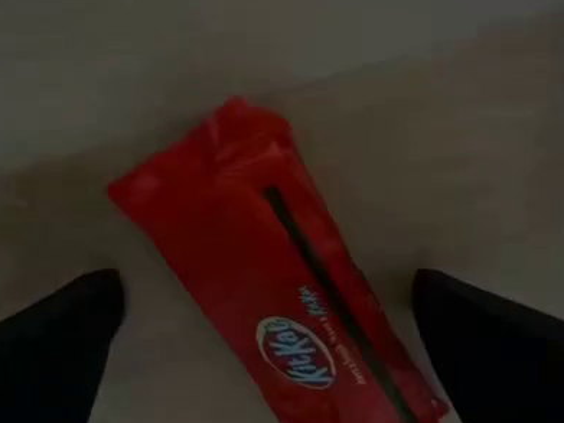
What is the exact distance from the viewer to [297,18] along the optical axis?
0.09 m

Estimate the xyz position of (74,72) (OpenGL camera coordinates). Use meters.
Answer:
(-0.041, 0.028, -0.088)

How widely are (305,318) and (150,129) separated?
0.164 feet

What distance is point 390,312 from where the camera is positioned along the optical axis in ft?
0.37

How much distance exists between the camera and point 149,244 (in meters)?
0.10

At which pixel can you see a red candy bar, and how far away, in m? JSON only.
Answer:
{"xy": [283, 292], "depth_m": 0.094}

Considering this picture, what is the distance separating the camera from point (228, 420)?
118mm

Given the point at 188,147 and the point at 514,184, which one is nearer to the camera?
the point at 188,147

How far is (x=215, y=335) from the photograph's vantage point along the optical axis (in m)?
0.11

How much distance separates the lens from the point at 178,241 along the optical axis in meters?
0.09

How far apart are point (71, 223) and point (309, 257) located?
0.169 feet

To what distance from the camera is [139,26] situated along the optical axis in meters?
0.09

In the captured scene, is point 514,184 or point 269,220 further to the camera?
point 514,184

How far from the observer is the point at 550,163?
110 mm

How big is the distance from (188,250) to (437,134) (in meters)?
0.06

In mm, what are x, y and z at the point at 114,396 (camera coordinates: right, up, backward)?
(-41, -46, -111)

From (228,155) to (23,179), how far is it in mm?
45
